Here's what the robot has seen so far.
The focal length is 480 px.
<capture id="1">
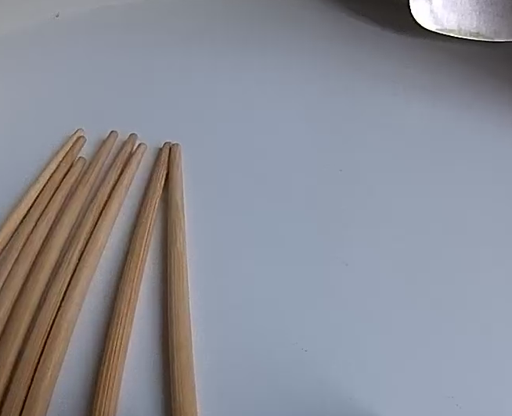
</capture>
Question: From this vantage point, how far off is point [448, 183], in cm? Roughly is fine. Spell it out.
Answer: Nineteen centimetres.

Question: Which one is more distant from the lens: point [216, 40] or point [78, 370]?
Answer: Point [216, 40].

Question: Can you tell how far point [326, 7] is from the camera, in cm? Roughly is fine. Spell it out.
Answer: Thirty-five centimetres.

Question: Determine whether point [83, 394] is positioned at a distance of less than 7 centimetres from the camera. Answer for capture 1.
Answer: No.

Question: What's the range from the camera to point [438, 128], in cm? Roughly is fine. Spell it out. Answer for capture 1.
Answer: Twenty-two centimetres.

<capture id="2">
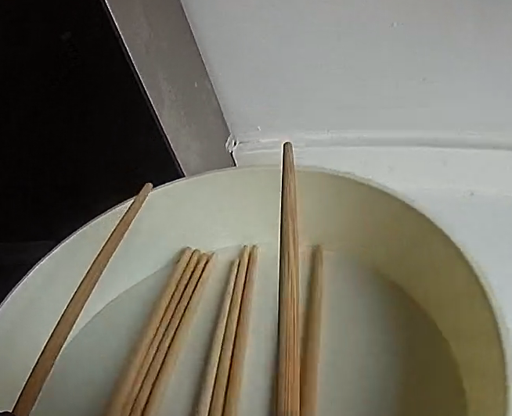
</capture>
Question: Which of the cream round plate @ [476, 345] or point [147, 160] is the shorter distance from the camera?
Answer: The cream round plate @ [476, 345].

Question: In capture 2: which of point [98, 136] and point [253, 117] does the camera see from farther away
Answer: Point [253, 117].

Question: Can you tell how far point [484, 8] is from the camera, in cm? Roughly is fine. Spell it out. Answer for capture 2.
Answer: Twenty-seven centimetres.

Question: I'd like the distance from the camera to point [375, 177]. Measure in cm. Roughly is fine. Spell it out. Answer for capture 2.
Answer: Thirty-seven centimetres.

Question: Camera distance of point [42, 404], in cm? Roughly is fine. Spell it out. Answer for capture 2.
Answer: Twenty-seven centimetres.

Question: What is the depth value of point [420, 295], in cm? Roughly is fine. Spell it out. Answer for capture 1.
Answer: Fifteen centimetres.

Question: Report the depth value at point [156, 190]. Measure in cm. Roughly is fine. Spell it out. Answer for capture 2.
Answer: Thirty-one centimetres.

